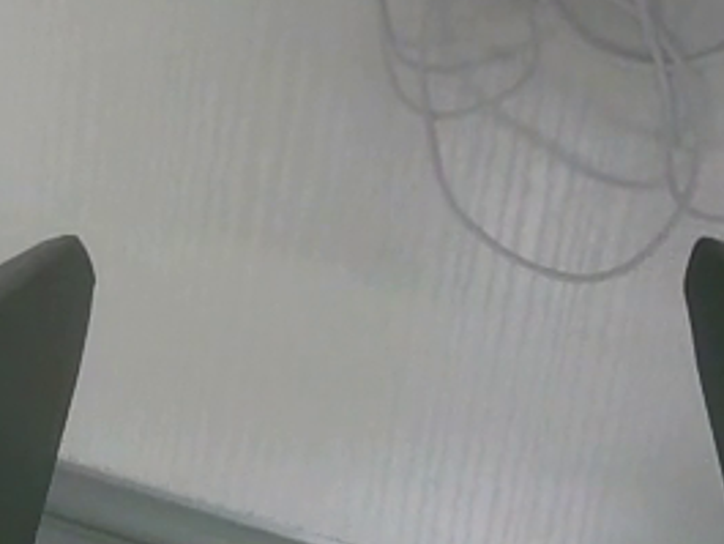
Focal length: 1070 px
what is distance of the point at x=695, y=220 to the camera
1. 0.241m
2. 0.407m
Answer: 1
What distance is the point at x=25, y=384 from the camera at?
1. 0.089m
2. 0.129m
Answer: 2
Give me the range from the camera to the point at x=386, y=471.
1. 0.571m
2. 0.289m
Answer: 2
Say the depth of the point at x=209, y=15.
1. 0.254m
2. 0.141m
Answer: 1
